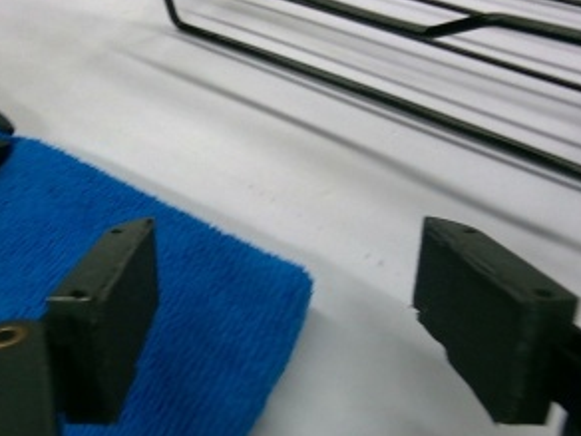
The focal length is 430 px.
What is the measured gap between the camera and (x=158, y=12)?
210 millimetres

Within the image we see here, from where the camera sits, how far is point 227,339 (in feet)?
0.357

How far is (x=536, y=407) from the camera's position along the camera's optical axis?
0.237ft

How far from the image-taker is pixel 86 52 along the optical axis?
0.648 ft

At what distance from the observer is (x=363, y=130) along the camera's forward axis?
165 millimetres

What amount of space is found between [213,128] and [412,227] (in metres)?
0.083

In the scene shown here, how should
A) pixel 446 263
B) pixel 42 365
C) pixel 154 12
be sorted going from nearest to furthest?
pixel 42 365
pixel 446 263
pixel 154 12

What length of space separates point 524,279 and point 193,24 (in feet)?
0.610

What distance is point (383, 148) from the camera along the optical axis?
160 millimetres

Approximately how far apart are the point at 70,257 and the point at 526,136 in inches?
6.19

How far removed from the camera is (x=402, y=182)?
152 millimetres

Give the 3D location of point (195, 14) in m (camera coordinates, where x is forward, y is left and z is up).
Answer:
(0.208, 0.047, 0.100)

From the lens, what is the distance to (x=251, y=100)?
176mm

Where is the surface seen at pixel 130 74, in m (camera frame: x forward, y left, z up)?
(0.187, 0.072, 0.064)

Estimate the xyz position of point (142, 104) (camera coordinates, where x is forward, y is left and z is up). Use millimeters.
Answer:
(178, 63, 48)

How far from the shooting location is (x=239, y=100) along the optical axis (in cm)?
17.6

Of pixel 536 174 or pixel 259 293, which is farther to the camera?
pixel 536 174

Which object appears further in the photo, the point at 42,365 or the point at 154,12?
the point at 154,12

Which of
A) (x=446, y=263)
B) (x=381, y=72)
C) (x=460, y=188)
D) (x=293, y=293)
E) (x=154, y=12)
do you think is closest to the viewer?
(x=446, y=263)

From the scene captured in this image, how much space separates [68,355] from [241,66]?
0.502 feet

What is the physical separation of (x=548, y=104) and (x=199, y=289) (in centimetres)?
14.4

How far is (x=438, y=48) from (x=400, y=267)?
0.104 metres

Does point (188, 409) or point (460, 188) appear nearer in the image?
point (188, 409)
